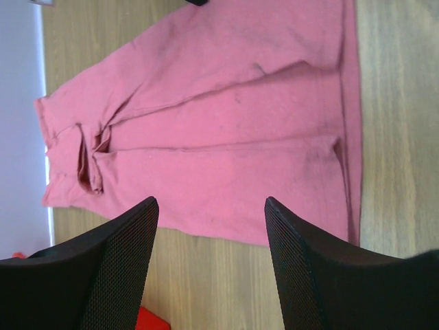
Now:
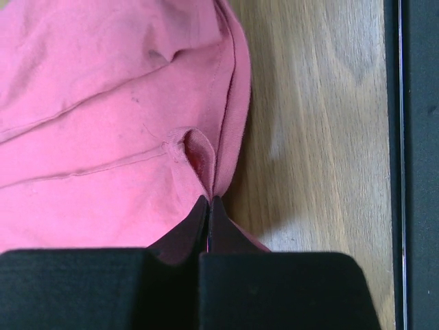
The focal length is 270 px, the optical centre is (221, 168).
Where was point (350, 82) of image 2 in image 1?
[429, 19]
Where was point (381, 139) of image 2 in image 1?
out of view
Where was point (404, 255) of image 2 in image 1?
out of view
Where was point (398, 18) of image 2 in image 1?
out of view
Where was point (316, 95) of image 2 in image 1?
[392, 35]
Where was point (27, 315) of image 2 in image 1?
on the gripper
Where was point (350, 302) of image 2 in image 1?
on the gripper
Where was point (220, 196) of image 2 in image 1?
moved
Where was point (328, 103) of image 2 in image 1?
[404, 41]
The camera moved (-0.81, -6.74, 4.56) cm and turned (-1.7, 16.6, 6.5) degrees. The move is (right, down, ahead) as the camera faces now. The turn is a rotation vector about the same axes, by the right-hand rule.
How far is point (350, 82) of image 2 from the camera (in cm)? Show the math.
In image 1: (429, 19)
Lens distortion: small
Corrected for the turn = (429, 19) rotated by (1.7, -16.6, -6.5) degrees = (312, 15)
Parallax in y = 15 - 82 = -67 px
Pixels from centre = 15 - 168 = -153 px
Depth = (focal length * move down - pixels from centre * move ahead) / parallax = (270 * (-6.74) - (-153) * 4.56) / (-67) = (-1819.8 - (-697.68)) / (-67) = -1122.12 / (-67) = 16.7 cm
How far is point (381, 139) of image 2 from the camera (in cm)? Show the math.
In image 1: out of view, so can't triangulate
Depth ~ 16.4 cm
